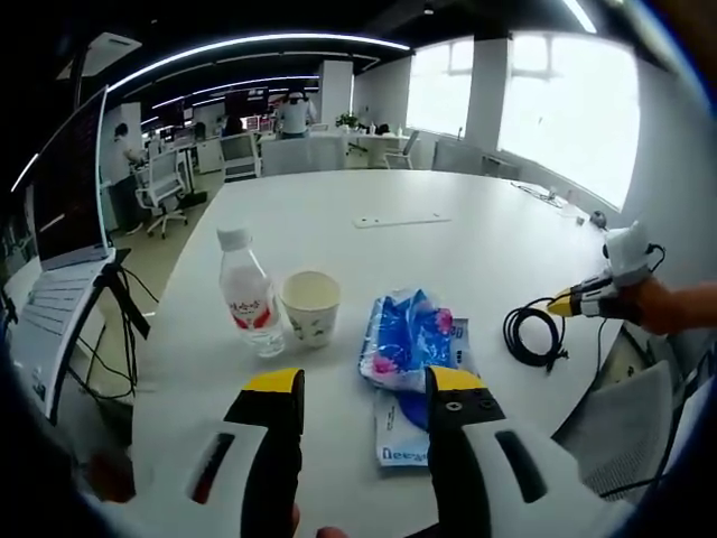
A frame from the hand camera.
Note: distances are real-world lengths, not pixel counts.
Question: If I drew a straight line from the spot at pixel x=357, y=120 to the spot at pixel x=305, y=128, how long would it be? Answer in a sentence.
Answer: The 3D distance between the spot at pixel x=357, y=120 and the spot at pixel x=305, y=128 comes to 1.25 metres.

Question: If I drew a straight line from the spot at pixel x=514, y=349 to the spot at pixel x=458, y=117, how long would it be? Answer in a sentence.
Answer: The 3D distance between the spot at pixel x=514, y=349 and the spot at pixel x=458, y=117 comes to 3.79 metres.

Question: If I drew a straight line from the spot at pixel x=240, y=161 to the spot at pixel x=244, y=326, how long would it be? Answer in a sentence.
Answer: The 3D distance between the spot at pixel x=240, y=161 and the spot at pixel x=244, y=326 comes to 2.62 metres.

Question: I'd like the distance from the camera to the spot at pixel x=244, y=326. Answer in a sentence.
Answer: The z-distance from the camera to the spot at pixel x=244, y=326 is 0.23 metres.

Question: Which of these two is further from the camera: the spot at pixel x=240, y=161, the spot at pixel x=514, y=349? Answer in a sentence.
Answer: Comparing the spot at pixel x=514, y=349 and the spot at pixel x=240, y=161, the more distant object is the spot at pixel x=240, y=161.

